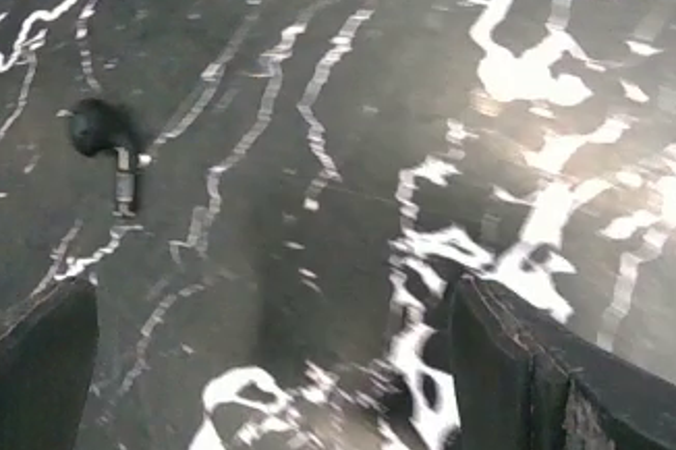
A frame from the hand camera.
tool tip to the black earbud at (100, 129) - 3.4 inches
